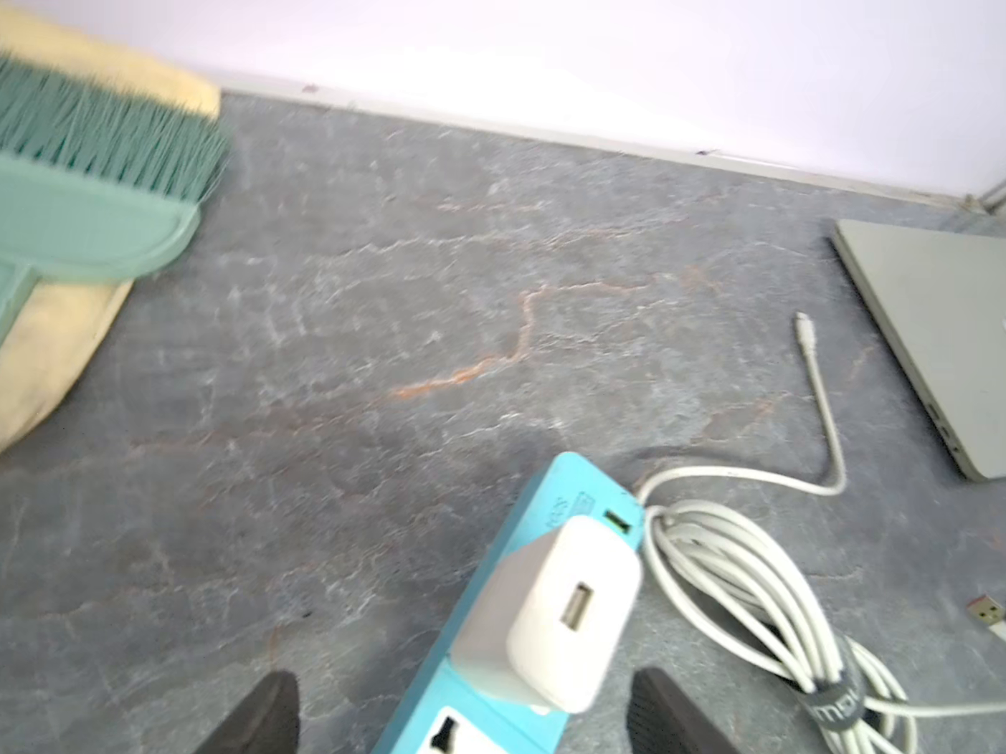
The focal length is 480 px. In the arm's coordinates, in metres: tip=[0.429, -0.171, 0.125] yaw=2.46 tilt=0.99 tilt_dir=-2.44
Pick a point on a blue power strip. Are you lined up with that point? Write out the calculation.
Blue power strip: at (432, 745)
Spot straight below the gripper: (377, 699)
Error right in the image ≈ 0.016 m
Error up in the image ≈ -0.012 m
Image right, in the arm's axes = (cos(yaw), sin(yaw)) = (cos(2.46), sin(2.46)) = (-0.777, 0.630)
Image up, in the arm's axes = (-sin(yaw), cos(yaw)) = (-0.630, -0.777)
Move = error right × image right + error up × image up = 0.016 × (-0.777, 0.630) + (-0.012) × (-0.630, -0.777) = (-0.005, 0.019) m
Goal = tip + move = (0.429, -0.171) + (-0.005, 0.019) = (0.424, -0.152) m
Distance to move = √((-0.005)² + 0.019²) = 0.01965 m
Lined up (within 0.02 m)? 0.01965 < 0.02, so yes
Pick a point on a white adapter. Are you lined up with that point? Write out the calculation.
White adapter: at (551, 618)
Spot straight below the gripper: (377, 699)
Error right in the image ≈ 0.032 m
Error up in the image ≈ 0.017 m
Image right, in the arm's axes = (cos(yaw), sin(yaw)) = (cos(2.46), sin(2.46)) = (-0.777, 0.630)
Image up, in the arm's axes = (-sin(yaw), cos(yaw)) = (-0.630, -0.777)
Move = error right × image right + error up × image up = 0.032 × (-0.777, 0.630) + 0.017 × (-0.630, -0.777) = (-0.036, 0.007) m
Goal = tip + move = (0.429, -0.171) + (-0.036, 0.007) = (0.393, -0.164) m
Distance to move = √((-0.036)² + 0.007²) = 0.037 m
Lined up (within 0.02 m)? 0.037 ≥ 0.02, so no
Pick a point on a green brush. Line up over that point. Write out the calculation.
Green brush: at (36, 194)
Spot straight below the gripper: (377, 699)
Error right in the image ≈ -0.166 m
Error up in the image ≈ 0.182 m
Image right, in the arm's axes = (cos(yaw), sin(yaw)) = (cos(2.46), sin(2.46)) = (-0.777, 0.630)
Image up, in the arm's axes = (-sin(yaw), cos(yaw)) = (-0.630, -0.777)
Move = error right × image right + error up × image up = -0.166 × (-0.777, 0.630) + 0.182 × (-0.630, -0.777) = (0.014, -0.246) m
Goal = tip + move = (0.429, -0.171) + (0.014, -0.246) = (0.443, -0.417) m
Distance to move = √(0.014² + (-0.246)²) = 0.246 m
Lined up already (within 0.02 m)? 0.246 ≥ 0.02, so no
